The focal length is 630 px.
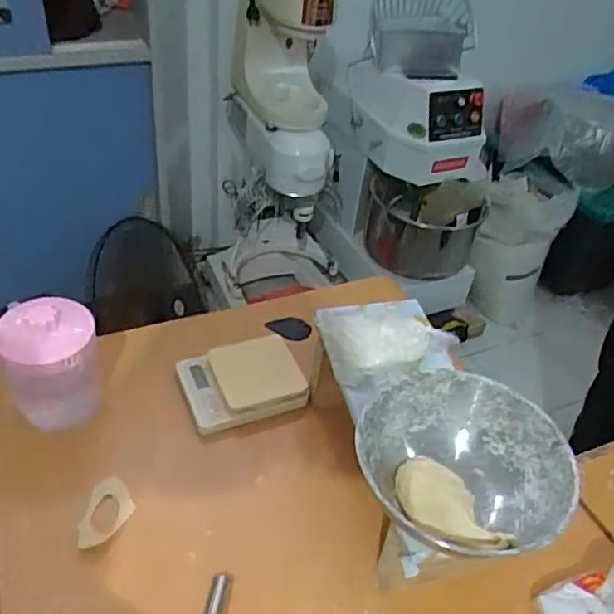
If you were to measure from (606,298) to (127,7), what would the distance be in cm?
184.7

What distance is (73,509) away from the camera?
0.782 metres

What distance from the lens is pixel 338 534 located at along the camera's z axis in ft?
2.645

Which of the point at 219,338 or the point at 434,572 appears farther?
the point at 219,338

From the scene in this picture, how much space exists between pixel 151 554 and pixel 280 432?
237 mm

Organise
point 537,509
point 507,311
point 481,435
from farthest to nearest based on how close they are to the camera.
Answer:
point 507,311
point 481,435
point 537,509

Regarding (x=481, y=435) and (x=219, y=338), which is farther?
(x=219, y=338)

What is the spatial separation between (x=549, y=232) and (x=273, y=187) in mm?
989

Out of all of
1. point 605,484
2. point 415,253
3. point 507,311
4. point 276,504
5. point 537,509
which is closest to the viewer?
point 537,509

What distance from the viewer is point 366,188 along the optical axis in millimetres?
2021

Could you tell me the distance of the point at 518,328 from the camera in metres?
2.223

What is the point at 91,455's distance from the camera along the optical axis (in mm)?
840

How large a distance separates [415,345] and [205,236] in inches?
53.47

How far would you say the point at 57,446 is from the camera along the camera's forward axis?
849mm

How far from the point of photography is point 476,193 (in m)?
1.865

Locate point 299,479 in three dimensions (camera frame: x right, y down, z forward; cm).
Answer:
(-1.0, 23.0, 83.8)

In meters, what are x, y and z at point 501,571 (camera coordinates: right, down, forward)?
(0.238, 0.324, 0.772)

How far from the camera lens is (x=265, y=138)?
1.622 metres

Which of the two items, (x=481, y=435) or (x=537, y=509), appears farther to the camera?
(x=481, y=435)

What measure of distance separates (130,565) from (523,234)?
179.5 centimetres

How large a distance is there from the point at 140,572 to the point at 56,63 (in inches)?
43.44

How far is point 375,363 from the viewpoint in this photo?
0.798m

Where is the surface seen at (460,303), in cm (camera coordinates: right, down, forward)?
(53.6, -1.3, 220.4)
